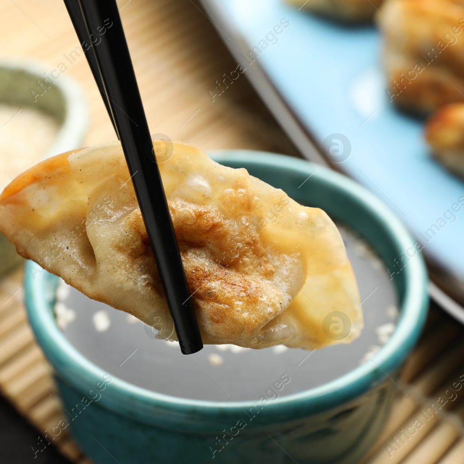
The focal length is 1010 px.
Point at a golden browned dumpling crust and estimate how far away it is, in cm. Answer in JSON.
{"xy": [217, 240], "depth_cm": 19.6}
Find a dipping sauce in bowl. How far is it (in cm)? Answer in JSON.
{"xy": [229, 361], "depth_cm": 26.0}
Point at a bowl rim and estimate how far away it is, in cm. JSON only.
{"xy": [277, 406], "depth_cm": 22.8}
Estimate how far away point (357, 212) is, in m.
0.286
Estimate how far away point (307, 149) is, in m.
0.344
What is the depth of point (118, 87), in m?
0.154
